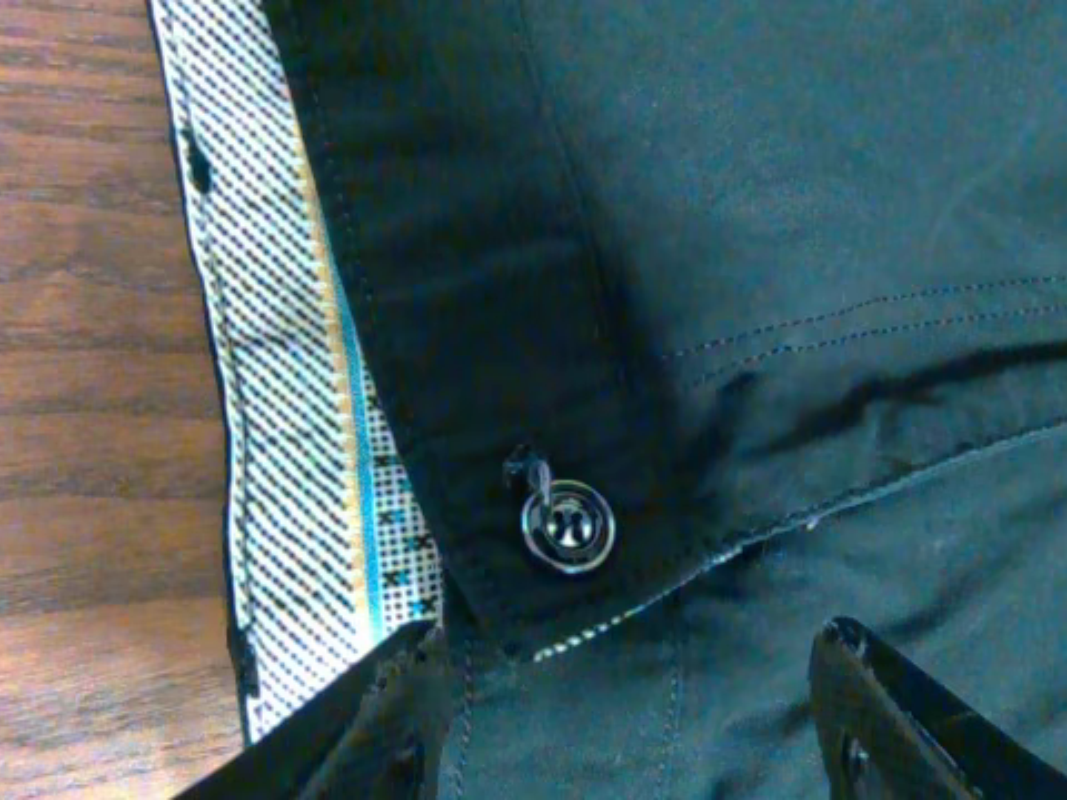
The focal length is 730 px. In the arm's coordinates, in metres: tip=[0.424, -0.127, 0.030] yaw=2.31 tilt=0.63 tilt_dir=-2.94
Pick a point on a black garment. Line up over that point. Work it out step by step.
Black garment: at (861, 265)
Going straight down, the gripper lands at: (588, 625)
Error right in the picture ≈ 0.062 m
Error up in the picture ≈ 0.065 m
Picture right, in the arm's axes = (cos(yaw), sin(yaw)) = (cos(2.31), sin(2.31)) = (-0.674, 0.739)
Picture up, in the arm's axes = (-sin(yaw), cos(yaw)) = (-0.739, -0.674)
Move = error right * picture right + error up * picture up = 0.062 * (-0.674, 0.739) + 0.065 * (-0.739, -0.674) = (-0.090, 0.002) m
Target = tip + move = (0.424, -0.127) + (-0.090, 0.002) = (0.334, -0.125) m
Distance to move = sqrt((-0.090)^2 + 0.002^2) = 0.090 m
Lined up before moving (within 0.02 m)? 0.090 >= 0.02, so no
